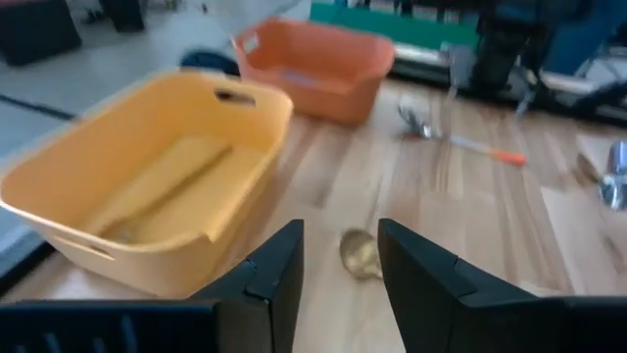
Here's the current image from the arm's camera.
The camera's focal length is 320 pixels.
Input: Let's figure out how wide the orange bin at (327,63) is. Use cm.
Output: Approximately 19.1 cm.
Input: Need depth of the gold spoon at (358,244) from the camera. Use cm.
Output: Approximately 26.2 cm.
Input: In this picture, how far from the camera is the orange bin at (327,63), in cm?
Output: Looks like 50.3 cm.
